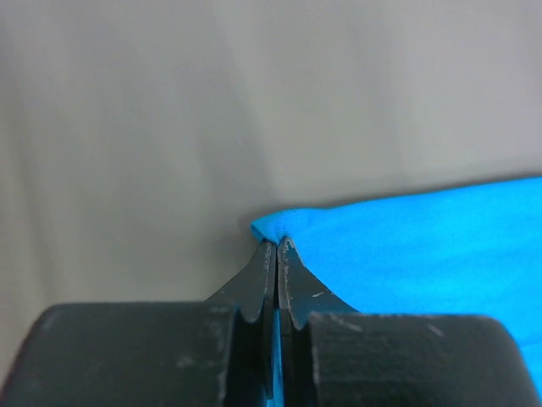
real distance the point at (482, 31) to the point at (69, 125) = 21 cm
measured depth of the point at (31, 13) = 13 cm
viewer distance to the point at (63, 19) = 13 cm
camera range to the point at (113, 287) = 13 cm
